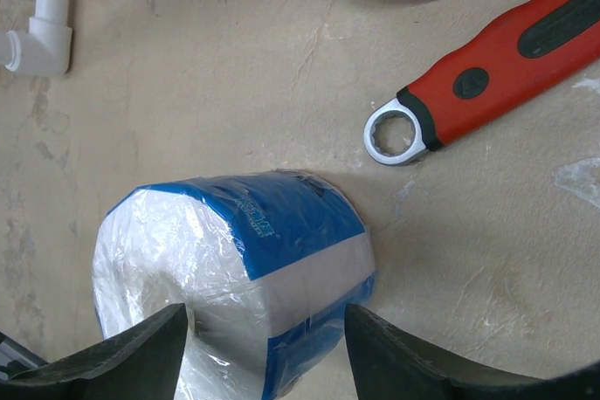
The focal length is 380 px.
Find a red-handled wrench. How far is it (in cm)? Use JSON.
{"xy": [552, 35], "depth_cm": 14.4}
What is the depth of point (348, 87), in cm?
20.8
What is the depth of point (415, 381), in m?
0.08
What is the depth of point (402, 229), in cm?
20.0
